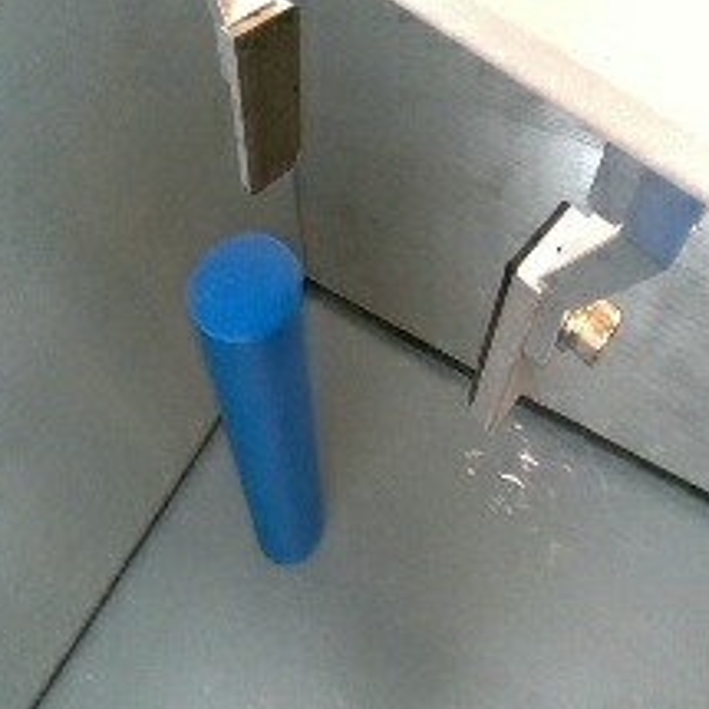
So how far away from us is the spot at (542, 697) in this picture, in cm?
25.7 centimetres
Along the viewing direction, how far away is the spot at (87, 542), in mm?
270 millimetres
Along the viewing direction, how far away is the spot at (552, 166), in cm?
32.0 centimetres
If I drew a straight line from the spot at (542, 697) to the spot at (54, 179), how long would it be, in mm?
326 millimetres
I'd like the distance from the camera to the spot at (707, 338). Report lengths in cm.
29.4 centimetres
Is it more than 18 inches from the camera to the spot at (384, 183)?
No
